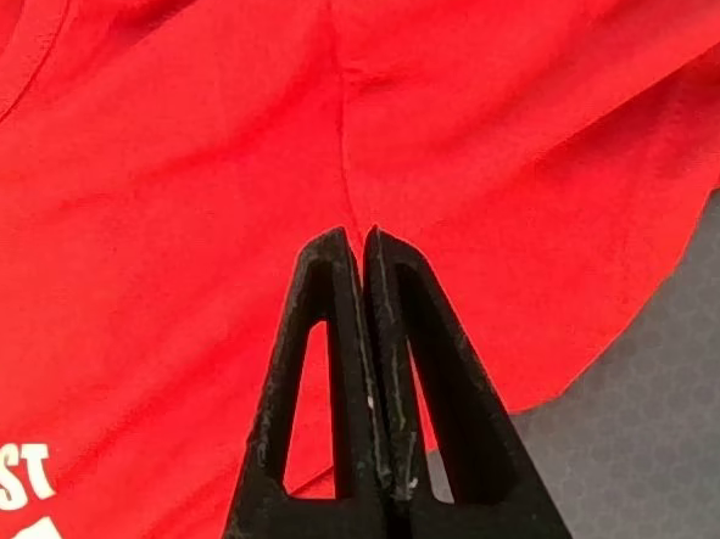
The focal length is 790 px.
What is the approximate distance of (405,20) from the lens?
245 mm

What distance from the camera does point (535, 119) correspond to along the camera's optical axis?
0.24 meters

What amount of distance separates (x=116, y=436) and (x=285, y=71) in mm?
149

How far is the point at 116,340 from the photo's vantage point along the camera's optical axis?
0.28m

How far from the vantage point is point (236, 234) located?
10.71 inches

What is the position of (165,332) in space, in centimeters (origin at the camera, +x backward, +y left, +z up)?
(-28.2, 7.2, -2.3)

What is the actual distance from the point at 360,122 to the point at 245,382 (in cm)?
10.0

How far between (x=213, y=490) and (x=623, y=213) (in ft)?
0.56

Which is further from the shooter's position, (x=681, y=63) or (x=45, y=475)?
(x=45, y=475)

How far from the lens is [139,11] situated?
26.6cm

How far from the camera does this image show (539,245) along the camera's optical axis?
0.25 metres

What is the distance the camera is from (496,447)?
0.09 meters

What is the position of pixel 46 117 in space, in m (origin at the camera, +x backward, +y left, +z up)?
(-0.276, 0.114, 0.055)

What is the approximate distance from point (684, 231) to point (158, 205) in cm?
17.1

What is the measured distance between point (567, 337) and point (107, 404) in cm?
16.5

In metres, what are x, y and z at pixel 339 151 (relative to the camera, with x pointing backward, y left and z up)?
(-0.262, 0.008, 0.039)

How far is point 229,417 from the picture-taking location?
0.920 ft

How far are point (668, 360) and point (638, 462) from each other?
0.04m

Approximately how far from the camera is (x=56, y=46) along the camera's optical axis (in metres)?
0.27
